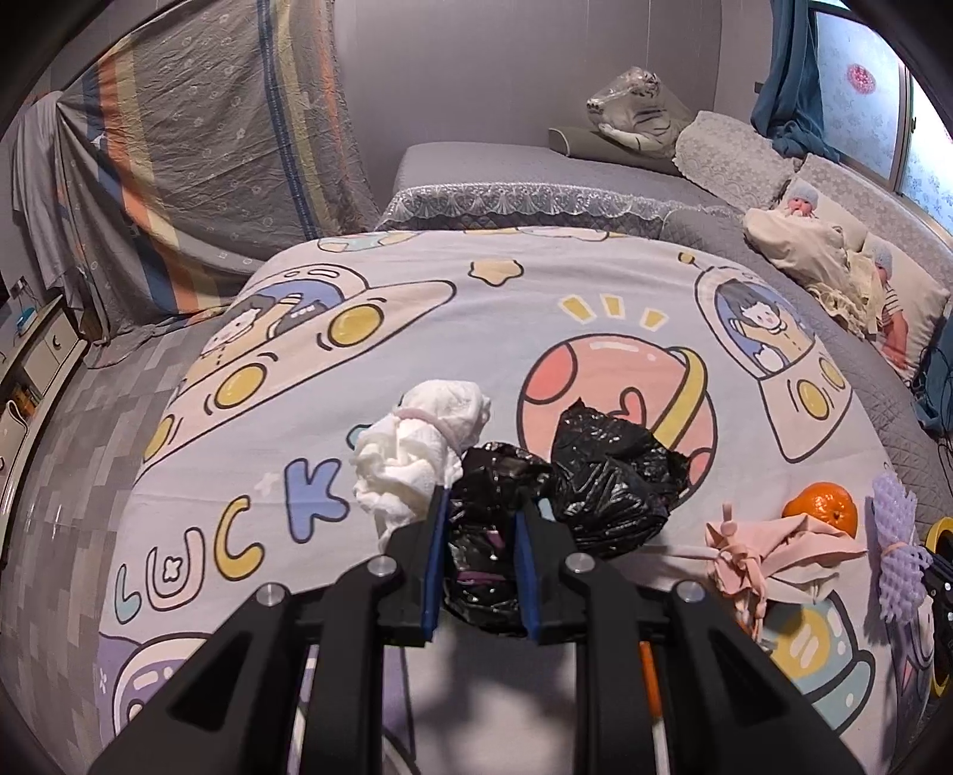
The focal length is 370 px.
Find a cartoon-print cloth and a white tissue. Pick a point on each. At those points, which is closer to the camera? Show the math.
Cartoon-print cloth: at (670, 340), depth ≈ 28.2 cm
White tissue: at (405, 456), depth ≈ 13.1 cm
Depths: 13.1 < 28.2
Closer: white tissue
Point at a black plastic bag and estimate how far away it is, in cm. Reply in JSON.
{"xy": [484, 496], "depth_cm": 10.7}
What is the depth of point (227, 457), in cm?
20.2
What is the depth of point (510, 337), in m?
0.278
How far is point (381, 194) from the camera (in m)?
1.731
